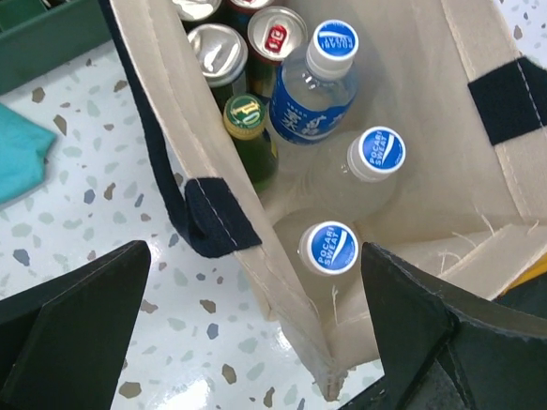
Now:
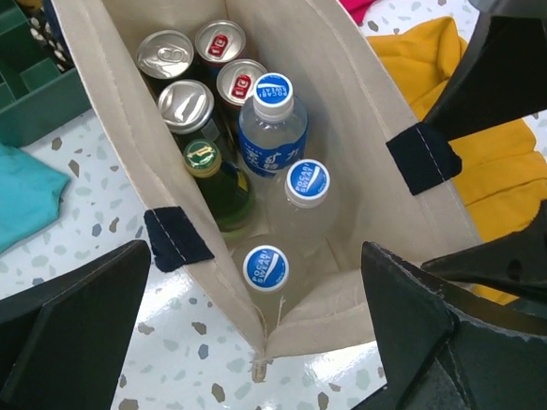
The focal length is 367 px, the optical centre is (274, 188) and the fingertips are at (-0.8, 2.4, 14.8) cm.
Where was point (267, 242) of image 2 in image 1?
[332, 218]
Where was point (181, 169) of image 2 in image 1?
[220, 129]
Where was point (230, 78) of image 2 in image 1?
[262, 27]
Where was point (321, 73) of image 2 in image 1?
[383, 13]
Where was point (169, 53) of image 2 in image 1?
out of view
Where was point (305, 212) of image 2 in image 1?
[363, 186]
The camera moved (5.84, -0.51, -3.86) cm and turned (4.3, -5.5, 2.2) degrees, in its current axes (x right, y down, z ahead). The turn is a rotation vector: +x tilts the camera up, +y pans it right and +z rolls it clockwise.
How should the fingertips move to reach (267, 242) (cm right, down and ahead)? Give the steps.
In image 1: (332, 218)
Lens distortion: small
Corrected for the turn = (332, 218) rotated by (-4.3, 5.5, -2.2) degrees = (371, 244)
Shift in x = 371 − 267 = 104 px
Pixels from centre = 371 − 274 = 97 px
Depth = (focal length × move right − pixels from centre × move ahead) ÷ shift = (367 × 5.84 − 97 × (-3.86)) ÷ 104 = (2143.28 − (-374.42)) ÷ 104 = 2517.7 ÷ 104 = 24.2 cm
Right of the camera = (x − centre x) × depth ÷ focal length = (267 − 274) × 24.2 ÷ 367 = -0.5 cm
Down from the camera = (y − centre y) × depth ÷ focal length = (242 − 188) × 24.2 ÷ 367 = 3.6 cm
From the fingertips = (right, down, depth) − fingertips = (-0.5, 3.6, 24.2) − (-0.8, 2.4, 14.8) = (0.3, 1.2, 9.4) cm
Would the fingertips close on that exact spot? no
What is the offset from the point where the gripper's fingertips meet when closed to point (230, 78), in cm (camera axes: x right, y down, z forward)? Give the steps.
In image 1: (262, 27)
Lens distortion: small
Corrected for the turn = (262, 27) rotated by (-4.3, 5.5, -2.2) degrees = (292, 59)
Shift in x = 292 − 230 = 62 px
Pixels from centre = 292 − 274 = 18 px
Depth = (focal length × move right − pixels from centre × move ahead) ÷ shift = (367 × 5.84 − 18 × (-3.86)) ÷ 62 = (2143.28 − (-69.48)) ÷ 62 = 2212.76 ÷ 62 = 35.7 cm
Right of the camera = (x − centre x) × depth ÷ focal length = (230 − 274) × 35.7 ÷ 367 = -4.3 cm
Down from the camera = (y − centre y) × depth ÷ focal length = (78 − 188) × 35.7 ÷ 367 = -10.7 cm
From the fingertips = (right, down, depth) − fingertips = (-4.3, -10.7, 35.7) − (-0.8, 2.4, 14.8) = (-3.5, -13.1, 20.9) cm
Would the fingertips close on that exact spot? no
